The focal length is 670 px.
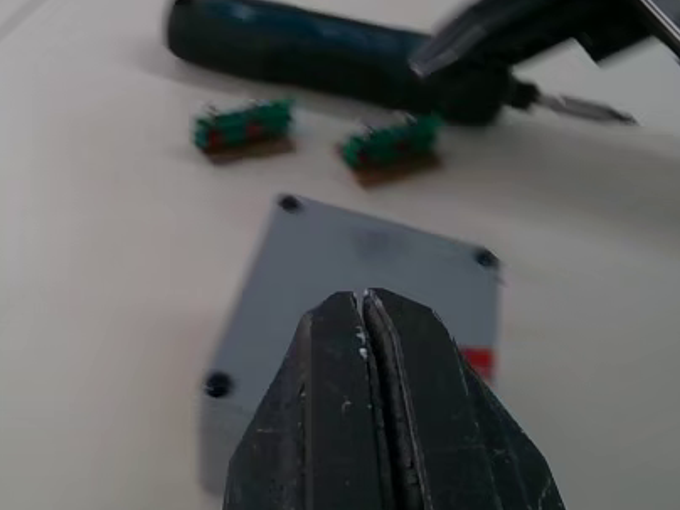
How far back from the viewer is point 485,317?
7.54 inches

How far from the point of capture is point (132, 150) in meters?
0.29

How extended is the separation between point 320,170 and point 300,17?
0.08 metres

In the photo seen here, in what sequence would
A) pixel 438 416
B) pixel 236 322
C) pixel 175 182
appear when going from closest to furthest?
pixel 438 416 → pixel 236 322 → pixel 175 182

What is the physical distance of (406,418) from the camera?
0.219ft

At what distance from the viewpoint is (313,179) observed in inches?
11.64

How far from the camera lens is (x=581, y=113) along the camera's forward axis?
36.8cm

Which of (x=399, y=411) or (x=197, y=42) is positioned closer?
(x=399, y=411)

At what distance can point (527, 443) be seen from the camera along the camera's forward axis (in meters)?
0.07

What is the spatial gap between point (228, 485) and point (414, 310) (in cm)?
3.1

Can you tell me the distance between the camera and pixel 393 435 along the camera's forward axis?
0.07 metres

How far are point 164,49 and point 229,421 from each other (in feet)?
0.79

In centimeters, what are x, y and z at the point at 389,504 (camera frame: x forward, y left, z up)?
(6.0, -0.4, -2.2)

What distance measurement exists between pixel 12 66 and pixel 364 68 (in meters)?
0.17

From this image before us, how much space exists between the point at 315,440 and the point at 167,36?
301 mm

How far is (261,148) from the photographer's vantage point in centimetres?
30.3

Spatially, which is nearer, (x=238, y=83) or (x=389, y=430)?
(x=389, y=430)

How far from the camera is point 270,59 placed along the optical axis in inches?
12.66

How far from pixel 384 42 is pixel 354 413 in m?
0.27

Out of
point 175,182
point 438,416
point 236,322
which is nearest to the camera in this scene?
point 438,416

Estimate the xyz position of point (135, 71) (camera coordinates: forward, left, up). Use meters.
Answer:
(0.325, 0.102, 0.092)

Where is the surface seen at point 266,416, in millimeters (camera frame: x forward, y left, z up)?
(71, 8, -17)

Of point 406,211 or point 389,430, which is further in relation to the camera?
point 406,211
